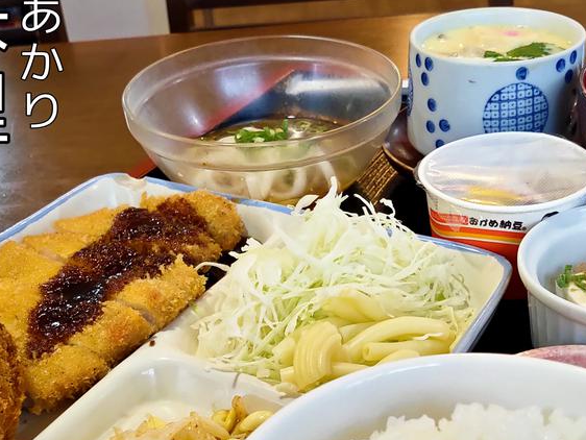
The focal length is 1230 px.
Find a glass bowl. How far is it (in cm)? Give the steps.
Pixel: (260, 98)
Opposite edges: (126, 119), (397, 106)
Apparent size = √((397 - 126)² + (119 - 106)²) = 271 px
Physical size ≈ 12.8 cm
Distance = focal length · physical size / apparent size = 1230 · 12.8 / 271 = 58.1 cm
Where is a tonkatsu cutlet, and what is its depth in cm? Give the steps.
Pixel: (101, 285)
Opposite edges: (14, 339), (233, 205)
Apparent size = √((233 - 14)² + (339 - 205)²) = 257 px
Physical size ≈ 10.0 cm
Distance = focal length · physical size / apparent size = 1230 · 10.0 / 257 = 47.9 cm
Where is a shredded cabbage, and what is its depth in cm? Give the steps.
Pixel: (319, 277)
Opposite edges: (194, 323), (442, 250)
Apparent size = √((442 - 194)² + (323 - 250)²) = 259 px
Physical size ≈ 10.0 cm
Distance = focal length · physical size / apparent size = 1230 · 10.0 / 259 = 47.5 cm
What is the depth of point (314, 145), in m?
0.51
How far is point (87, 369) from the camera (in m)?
0.45
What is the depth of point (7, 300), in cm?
46.8
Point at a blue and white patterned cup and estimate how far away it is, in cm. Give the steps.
Pixel: (491, 81)
Opposite edges: (408, 100), (583, 58)
Apparent size = √((583 - 408)² + (100 - 58)²) = 180 px
Physical size ≈ 7.5 cm
Distance = focal length · physical size / apparent size = 1230 · 7.5 / 180 = 51.2 cm
